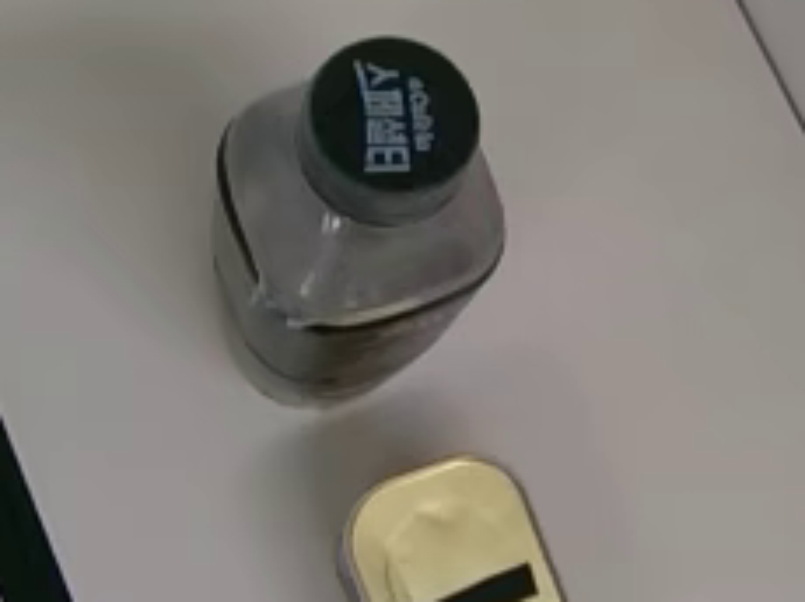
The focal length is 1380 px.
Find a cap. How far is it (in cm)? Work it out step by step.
Position in the image: (390, 117)
Edges: (390, 40), (390, 222)
Size in the image = 222 - 40 = 182 px
True size ≈ 4.1 cm
Distance = focal length · true size / size in the image = 1380 · 4.1 / 182 = 31.1 cm
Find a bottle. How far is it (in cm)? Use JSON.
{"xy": [358, 211], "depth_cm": 30.8}
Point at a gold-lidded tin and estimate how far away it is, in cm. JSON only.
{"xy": [442, 561], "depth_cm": 39.9}
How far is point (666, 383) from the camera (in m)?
0.481
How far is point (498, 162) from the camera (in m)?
0.490
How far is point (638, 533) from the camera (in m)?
0.461
